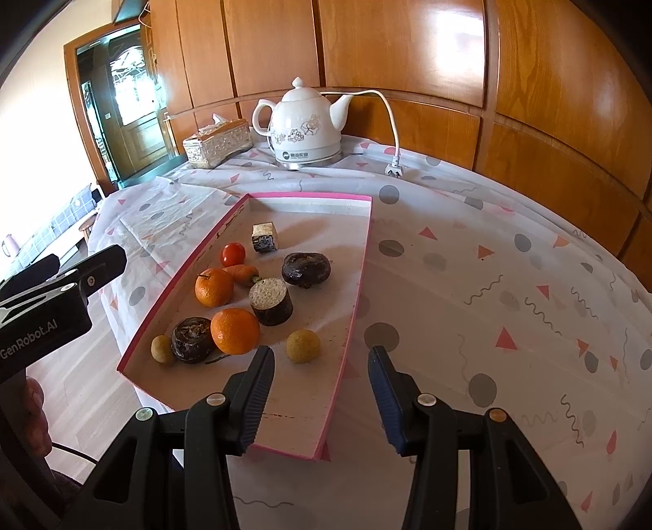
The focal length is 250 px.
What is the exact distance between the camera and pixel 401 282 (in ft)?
0.822

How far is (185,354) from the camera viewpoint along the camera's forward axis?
184 millimetres

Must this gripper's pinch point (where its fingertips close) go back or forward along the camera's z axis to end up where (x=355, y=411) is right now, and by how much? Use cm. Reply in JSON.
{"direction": "forward", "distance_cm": 3.8}

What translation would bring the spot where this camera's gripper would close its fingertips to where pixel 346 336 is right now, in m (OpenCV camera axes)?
(0.021, 0.008, 0.079)

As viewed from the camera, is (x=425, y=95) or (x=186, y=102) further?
(x=186, y=102)

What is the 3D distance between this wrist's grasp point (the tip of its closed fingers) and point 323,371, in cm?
6.7

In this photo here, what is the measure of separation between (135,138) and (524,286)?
4751 mm

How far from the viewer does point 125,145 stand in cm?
264.8

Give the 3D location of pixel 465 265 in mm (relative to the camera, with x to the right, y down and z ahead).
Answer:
(175, -23, 267)

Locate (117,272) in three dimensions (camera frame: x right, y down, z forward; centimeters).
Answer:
(-12.1, -0.7, 11.3)

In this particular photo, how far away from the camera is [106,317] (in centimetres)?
28.6

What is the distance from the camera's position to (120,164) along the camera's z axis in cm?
273.3

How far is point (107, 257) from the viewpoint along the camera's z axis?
0.343ft

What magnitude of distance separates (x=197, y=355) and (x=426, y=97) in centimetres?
55.7

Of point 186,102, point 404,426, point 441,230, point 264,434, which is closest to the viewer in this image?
point 404,426

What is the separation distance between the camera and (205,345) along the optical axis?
0.191 metres

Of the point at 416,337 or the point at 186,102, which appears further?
the point at 186,102

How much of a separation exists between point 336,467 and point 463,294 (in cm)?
20.7

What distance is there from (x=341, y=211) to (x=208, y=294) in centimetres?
20.7

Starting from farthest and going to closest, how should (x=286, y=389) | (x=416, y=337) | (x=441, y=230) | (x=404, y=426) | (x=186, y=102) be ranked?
(x=186, y=102)
(x=441, y=230)
(x=416, y=337)
(x=286, y=389)
(x=404, y=426)

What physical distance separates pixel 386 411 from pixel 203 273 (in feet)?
0.684

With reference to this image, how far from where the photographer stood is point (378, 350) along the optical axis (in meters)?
0.107

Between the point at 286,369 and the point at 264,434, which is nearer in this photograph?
the point at 264,434

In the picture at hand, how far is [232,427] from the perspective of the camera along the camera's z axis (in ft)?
0.214

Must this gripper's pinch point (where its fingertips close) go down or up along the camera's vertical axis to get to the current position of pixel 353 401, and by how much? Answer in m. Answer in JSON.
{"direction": "down", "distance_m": 0.051}

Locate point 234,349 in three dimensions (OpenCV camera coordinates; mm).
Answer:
(-68, 51, 184)

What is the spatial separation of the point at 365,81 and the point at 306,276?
0.483 meters
